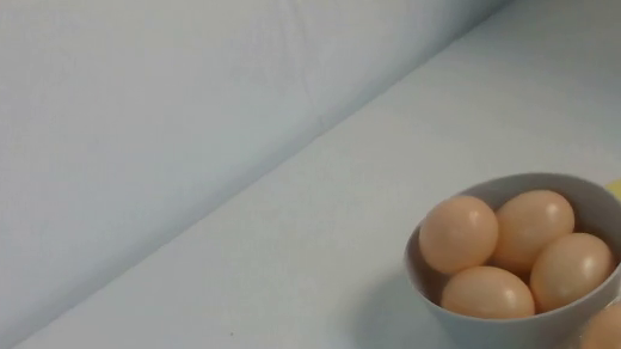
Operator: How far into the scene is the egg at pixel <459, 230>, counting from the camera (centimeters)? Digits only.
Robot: 41.1
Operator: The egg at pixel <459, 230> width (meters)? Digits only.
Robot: 0.045
